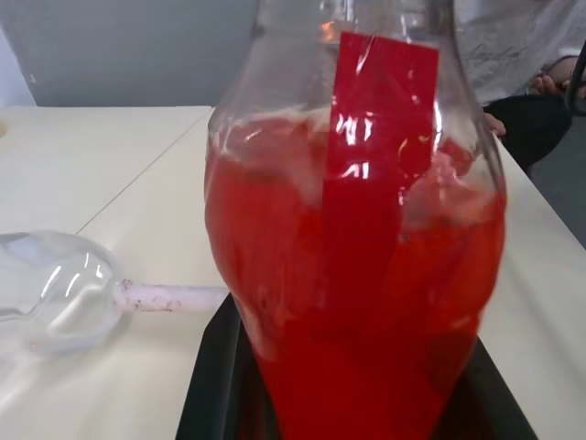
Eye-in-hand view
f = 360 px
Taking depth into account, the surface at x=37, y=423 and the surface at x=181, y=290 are 3.9 inches apart.
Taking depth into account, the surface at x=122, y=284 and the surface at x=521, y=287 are 9.4 inches apart.
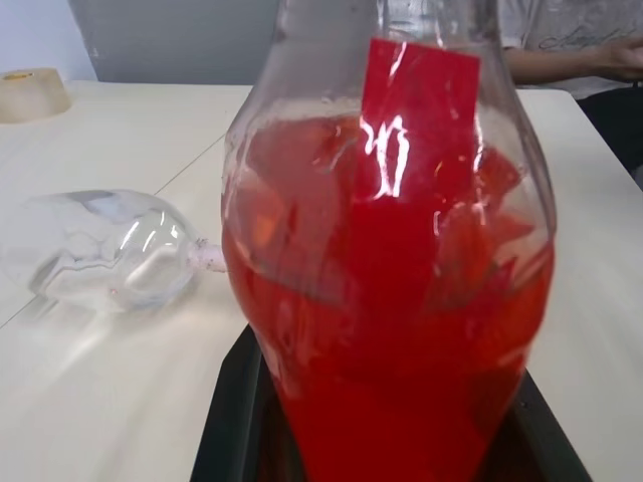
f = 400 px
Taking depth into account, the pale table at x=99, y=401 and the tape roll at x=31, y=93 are 21.2 inches apart.
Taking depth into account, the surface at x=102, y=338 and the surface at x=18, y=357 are 1.7 inches apart.
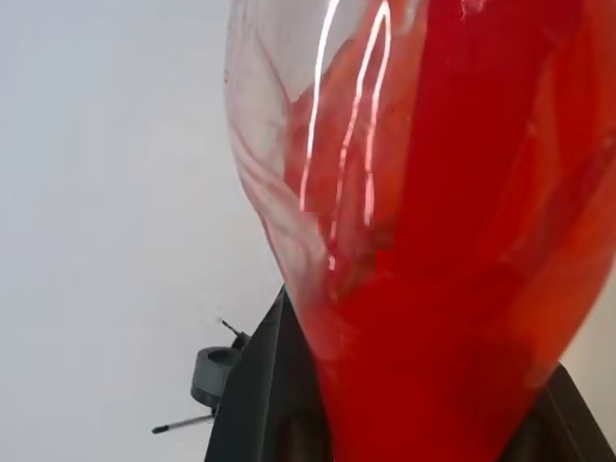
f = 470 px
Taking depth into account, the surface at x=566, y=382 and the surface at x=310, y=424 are 1.5 inches apart.
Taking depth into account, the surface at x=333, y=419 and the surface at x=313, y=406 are 0.2 inches apart.
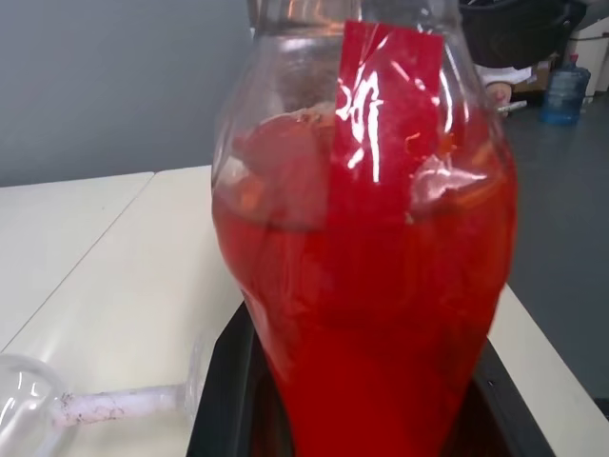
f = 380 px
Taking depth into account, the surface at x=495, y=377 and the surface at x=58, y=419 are 8.0 inches apart.
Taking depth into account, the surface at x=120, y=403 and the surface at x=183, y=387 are 1.2 inches apart.
